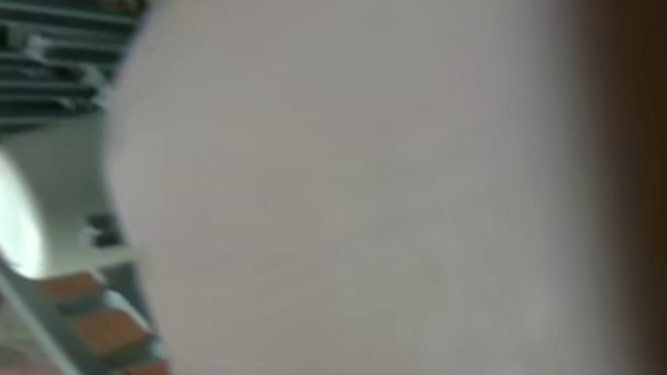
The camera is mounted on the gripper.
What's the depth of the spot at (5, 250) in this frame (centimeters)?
22.2 centimeters.
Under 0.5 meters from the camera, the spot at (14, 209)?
Yes.
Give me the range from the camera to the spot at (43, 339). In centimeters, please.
20.8 centimeters.
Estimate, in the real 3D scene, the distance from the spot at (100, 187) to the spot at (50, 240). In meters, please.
0.027 meters.
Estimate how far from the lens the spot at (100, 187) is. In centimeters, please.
21.2 centimeters.
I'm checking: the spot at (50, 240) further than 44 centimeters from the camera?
No.
